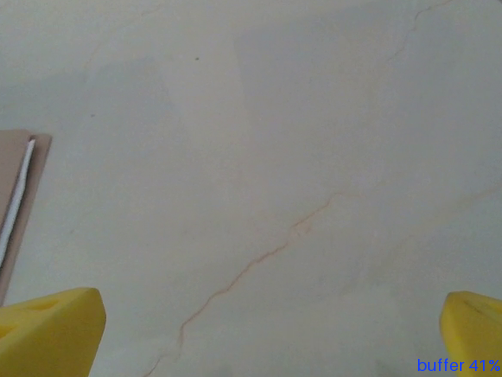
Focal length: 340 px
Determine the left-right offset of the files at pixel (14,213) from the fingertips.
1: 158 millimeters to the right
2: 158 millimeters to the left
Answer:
2
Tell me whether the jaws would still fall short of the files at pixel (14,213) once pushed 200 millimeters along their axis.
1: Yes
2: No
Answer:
2
